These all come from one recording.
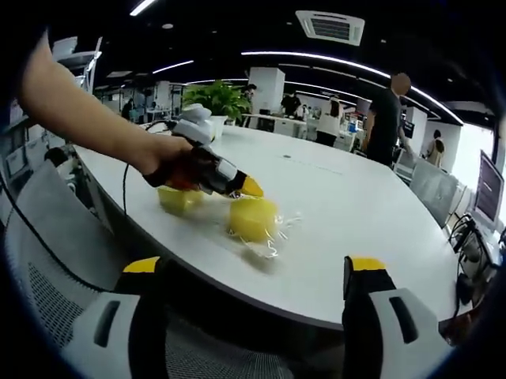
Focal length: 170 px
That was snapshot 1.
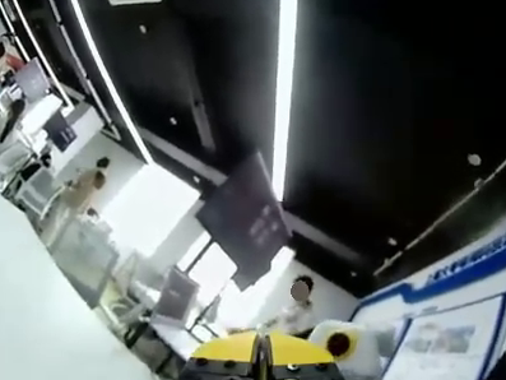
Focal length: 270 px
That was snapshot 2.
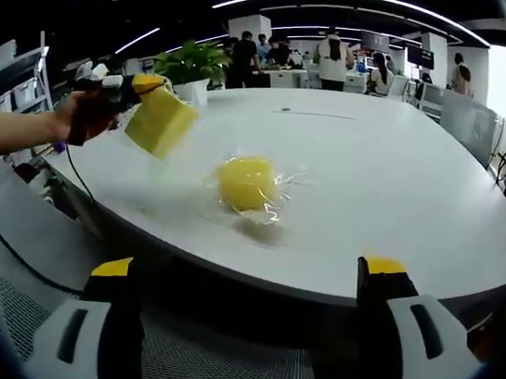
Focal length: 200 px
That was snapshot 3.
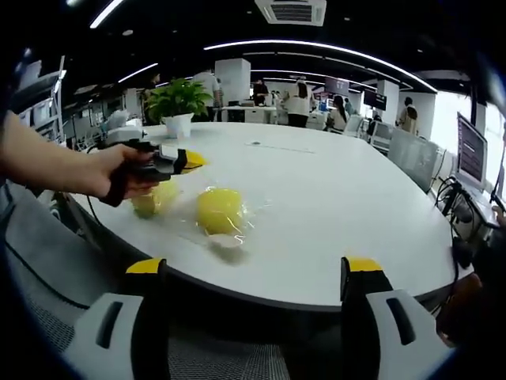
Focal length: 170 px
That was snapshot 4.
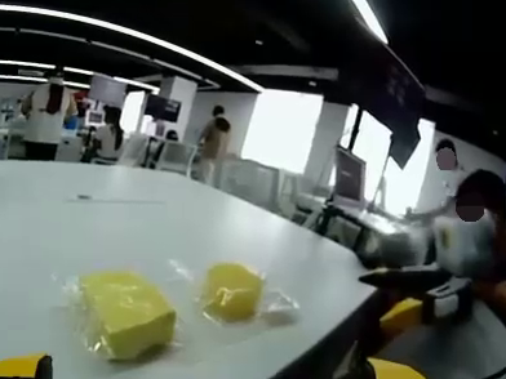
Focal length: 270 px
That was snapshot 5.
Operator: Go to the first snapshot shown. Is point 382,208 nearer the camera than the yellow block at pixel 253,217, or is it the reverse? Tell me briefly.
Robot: The yellow block at pixel 253,217.
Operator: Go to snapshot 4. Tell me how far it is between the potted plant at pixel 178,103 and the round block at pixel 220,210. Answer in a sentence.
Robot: They're about 0.696 metres apart.
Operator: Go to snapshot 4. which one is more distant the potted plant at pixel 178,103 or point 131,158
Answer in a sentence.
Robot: The potted plant at pixel 178,103 is deeper.
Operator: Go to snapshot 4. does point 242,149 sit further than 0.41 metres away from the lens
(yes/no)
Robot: Yes.
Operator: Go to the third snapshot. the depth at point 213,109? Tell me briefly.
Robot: Roughly 0.749 metres from the viewpoint.
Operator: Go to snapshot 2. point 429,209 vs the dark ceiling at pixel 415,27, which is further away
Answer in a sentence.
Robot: The farther one is point 429,209.
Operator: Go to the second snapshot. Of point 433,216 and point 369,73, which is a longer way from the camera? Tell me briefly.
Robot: Point 433,216, I'd say.
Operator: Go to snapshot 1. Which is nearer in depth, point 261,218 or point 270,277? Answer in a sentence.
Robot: Point 270,277 is closer to the camera.
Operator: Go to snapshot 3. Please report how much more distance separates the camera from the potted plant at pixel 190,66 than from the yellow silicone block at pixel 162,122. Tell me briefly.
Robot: 0.430 metres farther.
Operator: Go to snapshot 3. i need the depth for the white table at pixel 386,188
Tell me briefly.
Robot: Estimated at 0.259 metres.
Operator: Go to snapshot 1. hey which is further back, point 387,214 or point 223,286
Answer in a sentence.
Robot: Point 387,214, it's more distant.
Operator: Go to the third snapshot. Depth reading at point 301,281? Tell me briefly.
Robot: 0.169 metres, roughly.
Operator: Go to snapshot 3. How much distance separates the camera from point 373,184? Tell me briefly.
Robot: Depth: 0.271 metres.
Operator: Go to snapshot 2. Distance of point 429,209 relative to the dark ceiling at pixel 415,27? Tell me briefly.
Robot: approx 1.825 metres
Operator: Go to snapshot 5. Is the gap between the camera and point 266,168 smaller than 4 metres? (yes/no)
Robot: Yes.
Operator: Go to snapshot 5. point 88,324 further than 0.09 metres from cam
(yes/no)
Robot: Yes.
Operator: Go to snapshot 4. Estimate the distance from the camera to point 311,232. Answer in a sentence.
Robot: It's about 0.254 metres away.
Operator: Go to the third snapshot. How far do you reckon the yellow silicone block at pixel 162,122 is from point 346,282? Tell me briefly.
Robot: Roughly 0.284 metres.
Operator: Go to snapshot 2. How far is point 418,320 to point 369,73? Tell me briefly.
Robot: ~2.189 metres
